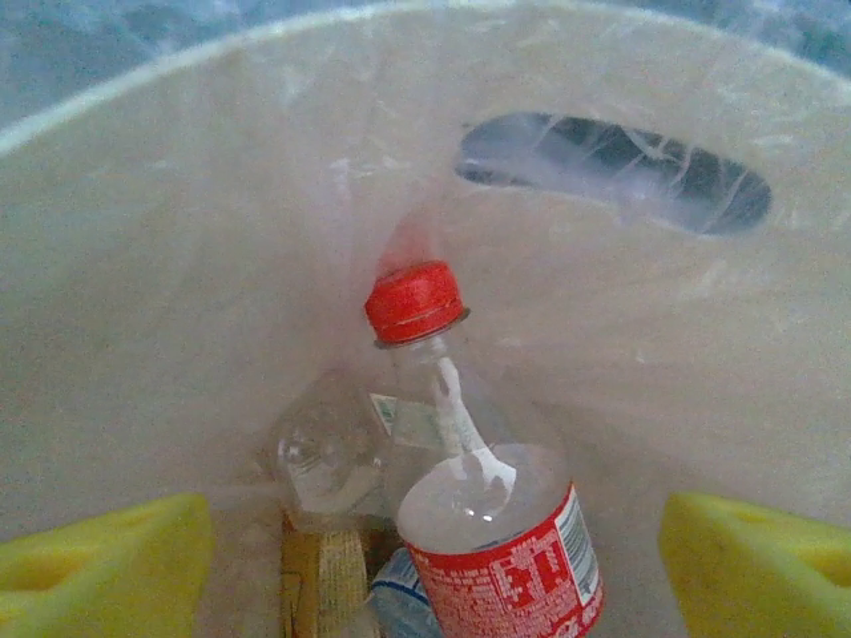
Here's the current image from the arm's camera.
Prompt: Give the along-axis distance from the fingertip plane to the red cap at [415, 302].
Response: ~7.4 centimeters

Prompt: In 3D, how far are the fingertips from the bottle at [480, 491]?
Response: ~6.8 centimeters

Prompt: How far left/right must the TCP travel to sit in line with the red cap at [415, 302]?
Response: 0.5 centimeters to the left

